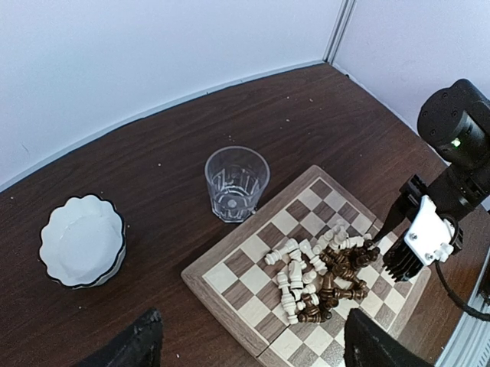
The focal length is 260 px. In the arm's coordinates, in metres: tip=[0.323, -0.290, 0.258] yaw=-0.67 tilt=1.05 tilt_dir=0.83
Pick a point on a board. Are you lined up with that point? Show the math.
Board: at (232, 279)
Spot straight below the gripper: (229, 342)
Gap right in the image ~ -0.001 m
Gap up in the image ~ 0.081 m
Image right, in the arm's axes = (cos(yaw), sin(yaw)) = (cos(-0.67), sin(-0.67)) = (0.784, -0.621)
Image up, in the arm's axes = (-sin(yaw), cos(yaw)) = (0.621, 0.784)
Move = gap right * image right + gap up * image up = -0.001 * (0.784, -0.621) + 0.081 * (0.621, 0.784) = (0.050, 0.064) m
New position = tip + move = (0.323, -0.290) + (0.050, 0.064) = (0.373, -0.226) m
Distance to move = sqrt(0.050**2 + 0.064**2) = 0.081 m
Lined up (within 0.02 m)? 0.081 >= 0.02, so no
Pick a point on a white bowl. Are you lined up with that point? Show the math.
White bowl: at (82, 251)
Spot straight below the gripper: (229, 342)
Gap right in the image ~ -0.224 m
Gap up in the image ~ 0.098 m
Image right, in the arm's axes = (cos(yaw), sin(yaw)) = (cos(-0.67), sin(-0.67)) = (0.784, -0.621)
Image up, in the arm's axes = (-sin(yaw), cos(yaw)) = (0.621, 0.784)
Move = gap right * image right + gap up * image up = -0.224 * (0.784, -0.621) + 0.098 * (0.621, 0.784) = (-0.115, 0.216) m
New position = tip + move = (0.323, -0.290) + (-0.115, 0.216) = (0.208, -0.074) m
Distance to move = sqrt((-0.115)**2 + 0.216**2) = 0.245 m
Lined up (within 0.02 m)? 0.245 >= 0.02, so no
